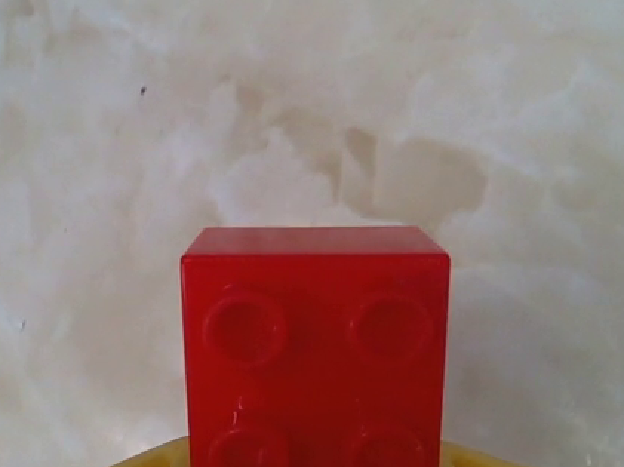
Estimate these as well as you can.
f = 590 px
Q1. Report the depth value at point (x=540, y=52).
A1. about 5.9 inches

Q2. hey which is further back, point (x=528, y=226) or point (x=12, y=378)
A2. point (x=12, y=378)

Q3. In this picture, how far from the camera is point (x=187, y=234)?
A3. about 6.6 inches

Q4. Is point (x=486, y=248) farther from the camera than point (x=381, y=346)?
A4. yes

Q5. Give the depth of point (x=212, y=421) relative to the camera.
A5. about 2.7 inches

